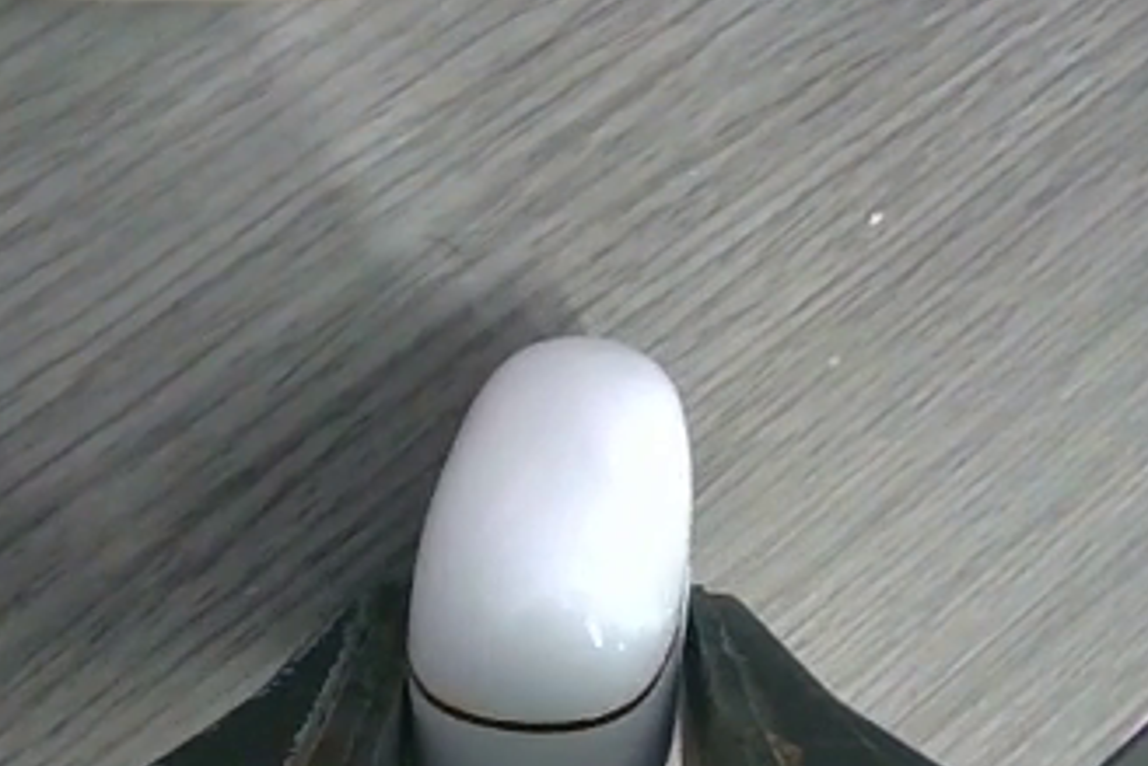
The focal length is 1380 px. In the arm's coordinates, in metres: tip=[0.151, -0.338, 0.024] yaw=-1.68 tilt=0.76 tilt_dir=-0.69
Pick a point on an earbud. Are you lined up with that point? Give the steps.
Earbud: pixel (554, 554)
Going straight down, the gripper lands at: (510, 583)
Error right in the image: about -0.013 m, after correcting for the viewing angle (in raw pixels, the point is right of the landing spot)
Error up in the image: about 0.017 m
Image right, in the arm's axes = (cos(yaw), sin(yaw)) = (cos(-1.68), sin(-1.68)) = (-0.109, -0.994)
Image up, in the arm's axes = (-sin(yaw), cos(yaw)) = (0.994, -0.109)
Move = error right * image right + error up * image up = -0.013 * (-0.109, -0.994) + 0.017 * (0.994, -0.109) = (0.018, 0.011) m
Target = tip + move = (0.151, -0.338) + (0.018, 0.011) = (0.169, -0.327) m
Length of the move = sqrt(0.018^2 + 0.011^2) = 0.021 m
Lined up (within 0.02 m)? 0.021 >= 0.02, so no
